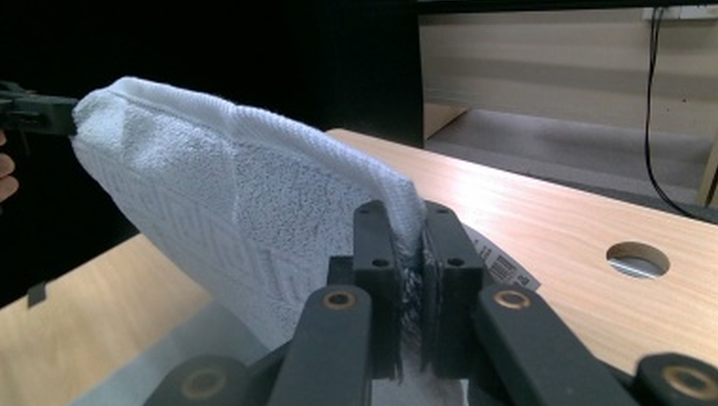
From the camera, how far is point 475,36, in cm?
~148.8 cm.
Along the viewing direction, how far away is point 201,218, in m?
~0.190 m.
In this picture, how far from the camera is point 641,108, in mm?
~1242 mm.
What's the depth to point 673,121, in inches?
~48.3 in.
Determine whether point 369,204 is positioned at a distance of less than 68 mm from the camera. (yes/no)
No.
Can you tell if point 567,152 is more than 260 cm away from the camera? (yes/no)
No.
